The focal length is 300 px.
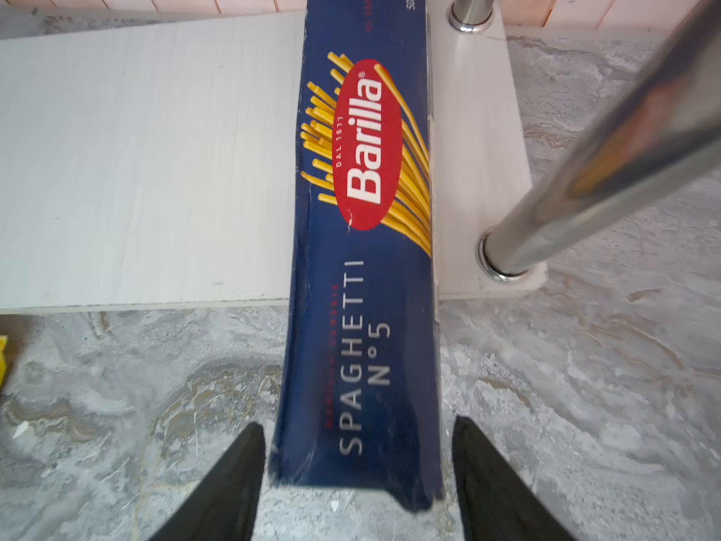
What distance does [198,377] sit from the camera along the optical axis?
0.22 m

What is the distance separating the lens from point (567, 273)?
0.23 metres

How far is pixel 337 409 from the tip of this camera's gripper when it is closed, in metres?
0.02

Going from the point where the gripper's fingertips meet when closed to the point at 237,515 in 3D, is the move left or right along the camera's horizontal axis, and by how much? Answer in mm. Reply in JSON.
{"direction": "left", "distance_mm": 27}

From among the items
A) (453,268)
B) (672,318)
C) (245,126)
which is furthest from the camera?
(672,318)

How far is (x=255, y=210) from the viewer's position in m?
0.18

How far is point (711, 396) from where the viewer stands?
20.4cm

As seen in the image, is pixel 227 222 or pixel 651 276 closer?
pixel 227 222

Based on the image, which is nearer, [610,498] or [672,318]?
[610,498]

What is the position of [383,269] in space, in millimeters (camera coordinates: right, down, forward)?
(9, -1, 124)

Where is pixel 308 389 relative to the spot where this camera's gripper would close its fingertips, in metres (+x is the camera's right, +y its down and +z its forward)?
(-0.017, -0.005, 0.023)

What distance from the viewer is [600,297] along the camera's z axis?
0.22 meters

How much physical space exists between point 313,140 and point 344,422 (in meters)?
0.12

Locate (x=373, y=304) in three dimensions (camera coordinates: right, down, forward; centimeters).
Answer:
(0.5, 1.3, 12.1)

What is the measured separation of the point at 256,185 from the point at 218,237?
0.122ft

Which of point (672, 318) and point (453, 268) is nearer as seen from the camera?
point (453, 268)

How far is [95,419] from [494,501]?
0.898 feet

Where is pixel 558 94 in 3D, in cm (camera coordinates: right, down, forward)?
(17.0, -14.2, 26.1)

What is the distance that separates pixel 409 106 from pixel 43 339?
0.32m

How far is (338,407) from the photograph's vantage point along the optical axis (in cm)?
11.5

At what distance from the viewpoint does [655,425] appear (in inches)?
7.94

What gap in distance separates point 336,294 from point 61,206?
0.650 ft

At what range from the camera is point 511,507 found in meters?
0.07

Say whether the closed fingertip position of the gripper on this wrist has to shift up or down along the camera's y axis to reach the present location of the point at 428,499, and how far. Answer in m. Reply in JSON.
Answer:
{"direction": "down", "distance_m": 0.026}

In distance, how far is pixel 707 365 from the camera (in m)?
0.21

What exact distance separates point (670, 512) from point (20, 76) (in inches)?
20.44

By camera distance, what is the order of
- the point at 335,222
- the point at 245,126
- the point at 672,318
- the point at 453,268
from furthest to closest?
the point at 672,318 → the point at 245,126 → the point at 453,268 → the point at 335,222
